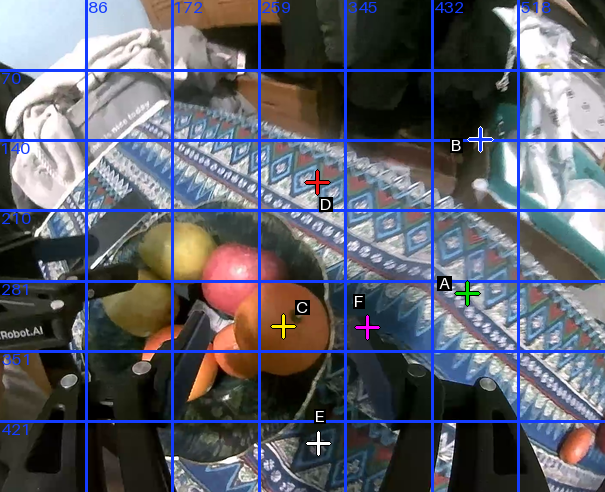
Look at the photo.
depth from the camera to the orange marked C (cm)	15.4
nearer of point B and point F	point F
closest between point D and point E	point E
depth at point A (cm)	20.6
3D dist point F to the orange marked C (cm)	6.7
